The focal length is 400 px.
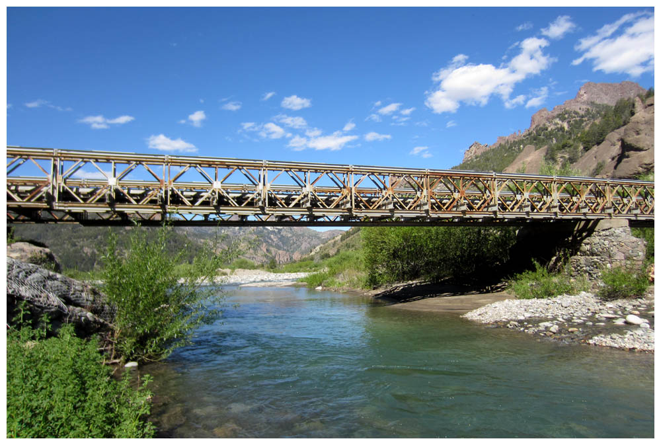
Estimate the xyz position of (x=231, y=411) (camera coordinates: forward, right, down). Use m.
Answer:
(8.30, -2.06, 3.94)

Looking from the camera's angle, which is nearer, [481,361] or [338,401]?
[338,401]

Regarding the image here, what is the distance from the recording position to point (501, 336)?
1519cm

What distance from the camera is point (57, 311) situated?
33.6 feet

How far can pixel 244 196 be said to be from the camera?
18438mm

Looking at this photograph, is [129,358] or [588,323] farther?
[588,323]

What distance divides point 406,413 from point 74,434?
590cm

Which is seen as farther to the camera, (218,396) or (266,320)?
(266,320)

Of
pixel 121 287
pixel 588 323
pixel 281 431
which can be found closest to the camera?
pixel 281 431

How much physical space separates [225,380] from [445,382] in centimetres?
565

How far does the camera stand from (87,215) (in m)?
17.0

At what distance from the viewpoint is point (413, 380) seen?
10.4 metres

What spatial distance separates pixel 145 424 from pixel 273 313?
53.4 feet

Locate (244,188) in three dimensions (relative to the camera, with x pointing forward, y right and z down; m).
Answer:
(17.95, -3.89, -1.52)

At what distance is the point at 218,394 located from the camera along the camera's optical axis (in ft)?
30.5

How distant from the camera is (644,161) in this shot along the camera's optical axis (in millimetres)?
51000

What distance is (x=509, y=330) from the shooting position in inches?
643

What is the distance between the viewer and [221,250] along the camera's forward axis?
12797mm

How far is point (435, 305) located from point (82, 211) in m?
19.3

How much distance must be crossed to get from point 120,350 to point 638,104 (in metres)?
80.9

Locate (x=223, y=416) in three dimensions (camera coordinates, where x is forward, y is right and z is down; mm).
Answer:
(8070, -2176, 3924)

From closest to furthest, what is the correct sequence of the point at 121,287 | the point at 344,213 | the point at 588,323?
1. the point at 121,287
2. the point at 588,323
3. the point at 344,213

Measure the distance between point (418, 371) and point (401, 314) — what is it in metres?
11.0
